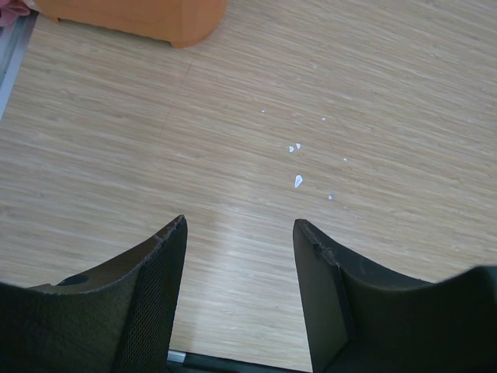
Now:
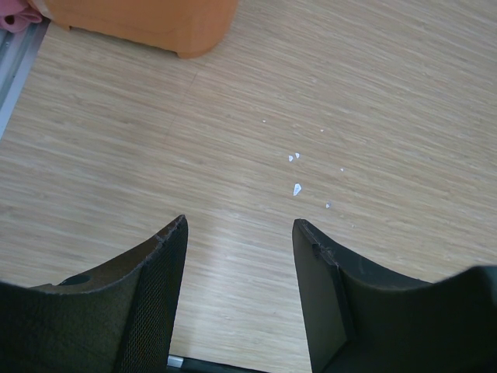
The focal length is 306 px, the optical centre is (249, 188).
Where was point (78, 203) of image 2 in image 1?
[75, 201]
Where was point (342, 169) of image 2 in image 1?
[345, 159]
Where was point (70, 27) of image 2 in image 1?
[58, 19]
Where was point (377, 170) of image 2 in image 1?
[382, 159]
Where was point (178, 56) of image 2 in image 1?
[172, 45]
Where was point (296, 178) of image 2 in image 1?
[297, 169]
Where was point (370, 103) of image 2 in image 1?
[375, 89]
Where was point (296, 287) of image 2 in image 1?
[298, 281]
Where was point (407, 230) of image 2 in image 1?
[413, 220]
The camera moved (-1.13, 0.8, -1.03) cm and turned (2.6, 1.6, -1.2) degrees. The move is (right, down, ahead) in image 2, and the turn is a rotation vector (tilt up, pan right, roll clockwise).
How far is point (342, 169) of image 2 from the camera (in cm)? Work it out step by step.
Match in image 1: (345, 159)
Lens distortion: small
Without the rotation = (345, 159) rotated by (-2.6, -1.6, 1.2) degrees = (336, 175)
Shift in x = 336 - 342 = -6 px, too small to triangulate
Depth by eye: about 41.1 cm
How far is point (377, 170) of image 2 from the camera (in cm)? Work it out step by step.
Match in image 1: (382, 159)
Lens distortion: small
Without the rotation = (382, 159) rotated by (-2.6, -1.6, 1.2) degrees = (372, 176)
Shift in y = 176 - 170 = 6 px, too small to triangulate
Depth by eye: about 42.2 cm
